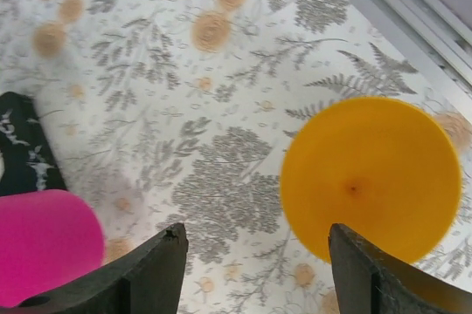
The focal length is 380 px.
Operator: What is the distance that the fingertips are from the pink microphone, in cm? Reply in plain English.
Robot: Straight-line range from the fingertips to the pink microphone: 16.4 cm.
